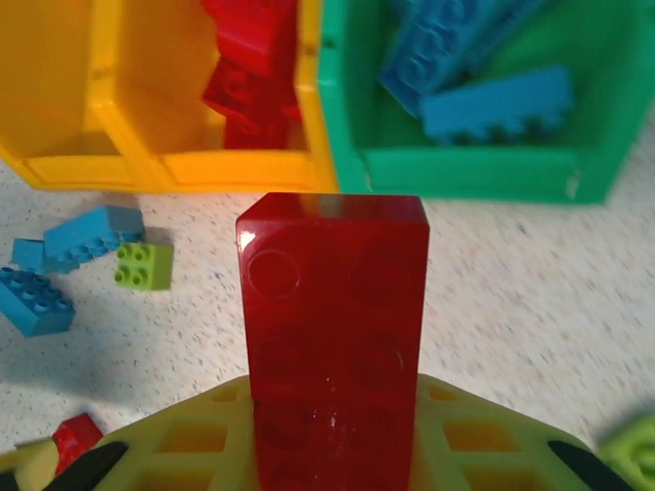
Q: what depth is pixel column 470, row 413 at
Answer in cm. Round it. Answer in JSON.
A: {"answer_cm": 7}
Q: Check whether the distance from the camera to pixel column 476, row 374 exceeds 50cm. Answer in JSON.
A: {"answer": false}
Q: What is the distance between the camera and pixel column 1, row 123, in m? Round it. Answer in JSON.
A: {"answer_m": 0.26}
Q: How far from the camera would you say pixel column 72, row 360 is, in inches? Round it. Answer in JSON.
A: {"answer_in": 12}
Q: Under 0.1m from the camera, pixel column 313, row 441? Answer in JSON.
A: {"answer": true}
